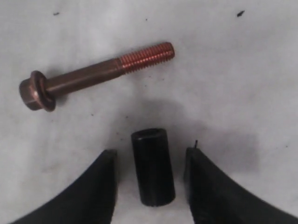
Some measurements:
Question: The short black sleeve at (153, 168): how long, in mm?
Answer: 38 mm.

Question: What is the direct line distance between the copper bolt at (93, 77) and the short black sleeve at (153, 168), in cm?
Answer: 5.4 cm.

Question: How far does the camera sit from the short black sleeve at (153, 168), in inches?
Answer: 4.4 in.

